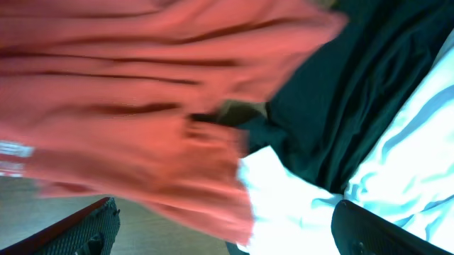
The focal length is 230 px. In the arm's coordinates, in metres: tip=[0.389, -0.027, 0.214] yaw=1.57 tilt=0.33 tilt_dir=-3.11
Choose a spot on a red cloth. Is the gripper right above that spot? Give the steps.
Red cloth: at (117, 66)
Where the gripper would land: (227, 136)
Error right in the picture ~ -0.149 m
Error up in the picture ~ 0.095 m
Picture right, in the arm's axes = (cos(yaw), sin(yaw)) = (cos(1.57), sin(1.57)) = (0.001, 1.000)
Picture up, in the arm's axes = (-sin(yaw), cos(yaw)) = (-1.000, 0.001)
Move = error right * picture right + error up * picture up = -0.149 * (0.001, 1.000) + 0.095 * (-1.000, 0.001) = (-0.095, -0.149) m
New position = tip + move = (0.389, -0.027) + (-0.095, -0.149) = (0.294, -0.176) m
Distance to move = sqrt((-0.095)**2 + (-0.149)**2) = 0.177 m
Lined up (within 0.02 m)? 0.177 >= 0.02, so no
